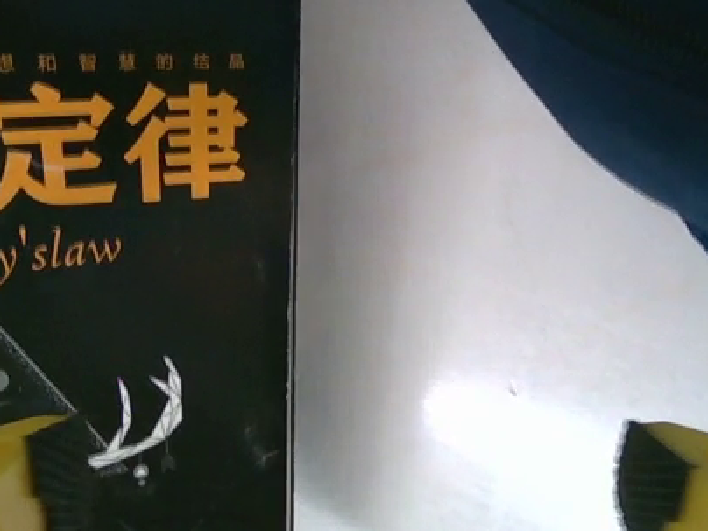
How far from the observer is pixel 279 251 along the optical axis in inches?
7.15

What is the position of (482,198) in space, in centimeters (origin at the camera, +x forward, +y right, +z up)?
(21.0, 3.9, 2.1)

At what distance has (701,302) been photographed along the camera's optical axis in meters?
0.183

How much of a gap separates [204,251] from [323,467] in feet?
0.392

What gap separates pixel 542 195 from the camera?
7.88 inches

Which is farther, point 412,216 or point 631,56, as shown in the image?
point 412,216

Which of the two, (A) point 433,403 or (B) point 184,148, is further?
(A) point 433,403

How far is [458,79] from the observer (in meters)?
0.207

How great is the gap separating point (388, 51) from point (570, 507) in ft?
0.495

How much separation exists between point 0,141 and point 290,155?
2.62 inches

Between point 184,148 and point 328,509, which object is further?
point 328,509

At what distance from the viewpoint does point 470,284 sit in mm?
217

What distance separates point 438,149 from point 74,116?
4.33 inches

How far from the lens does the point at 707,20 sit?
11.4 cm

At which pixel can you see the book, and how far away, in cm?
[53, 225], 15.6 cm

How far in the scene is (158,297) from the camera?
0.172 metres

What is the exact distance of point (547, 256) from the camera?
0.664 ft

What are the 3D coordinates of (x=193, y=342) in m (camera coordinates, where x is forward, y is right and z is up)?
(0.180, -0.041, -0.020)
